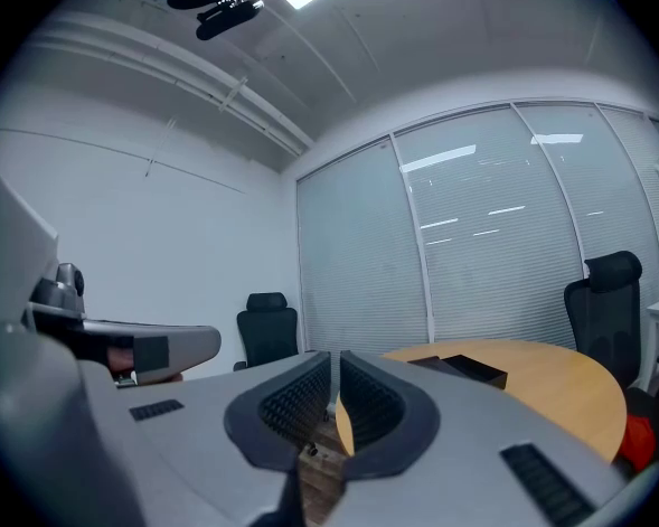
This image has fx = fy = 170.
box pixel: 468,372
